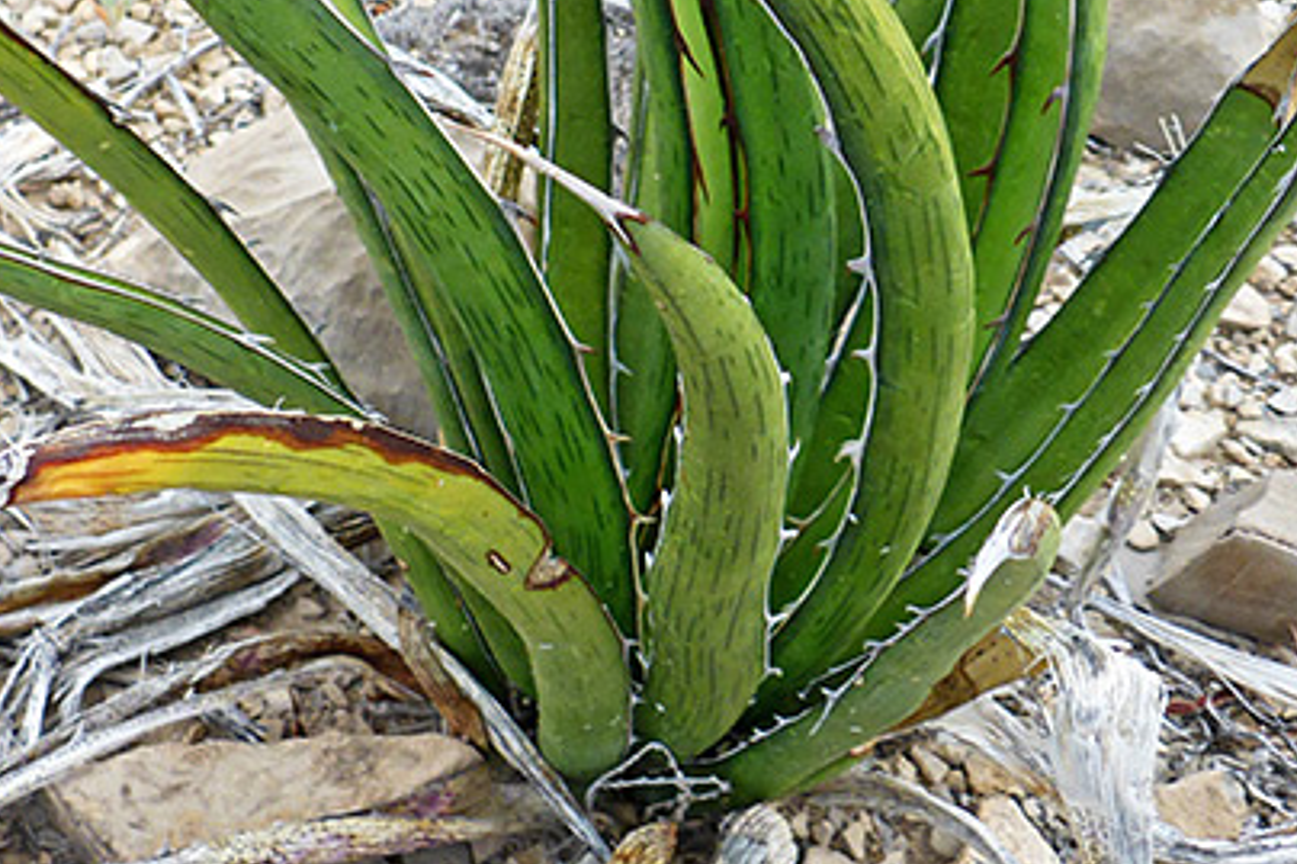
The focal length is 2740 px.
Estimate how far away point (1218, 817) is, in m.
0.778
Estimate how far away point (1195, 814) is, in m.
0.779
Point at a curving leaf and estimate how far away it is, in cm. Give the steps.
Position in the image: (399, 509)
Edges: (59, 438), (624, 656)
Apparent span = √((624 - 59)² + (656 - 438)²) = 606 px
True span ≈ 12.6 cm
Distance = focal length · true span / apparent span = 2740 · 12.6 / 606 = 57.0 cm
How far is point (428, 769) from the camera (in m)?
0.729
